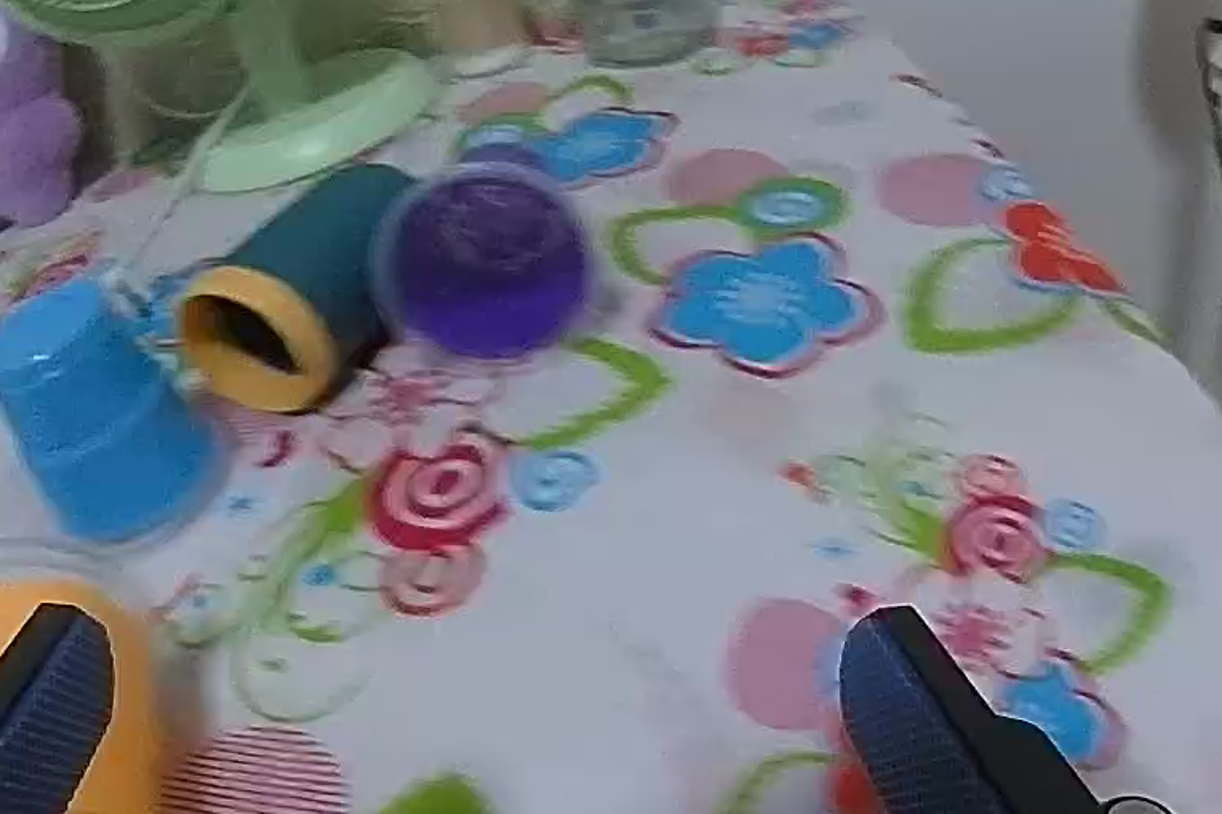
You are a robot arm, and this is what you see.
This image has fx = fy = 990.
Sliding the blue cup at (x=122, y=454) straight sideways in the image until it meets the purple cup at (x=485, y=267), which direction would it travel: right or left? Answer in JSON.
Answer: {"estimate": "right"}
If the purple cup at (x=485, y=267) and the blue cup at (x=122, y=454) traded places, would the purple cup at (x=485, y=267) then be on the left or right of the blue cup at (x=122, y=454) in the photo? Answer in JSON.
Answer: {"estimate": "left"}
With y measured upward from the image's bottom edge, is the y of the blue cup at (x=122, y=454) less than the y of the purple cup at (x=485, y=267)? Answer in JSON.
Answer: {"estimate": "yes"}
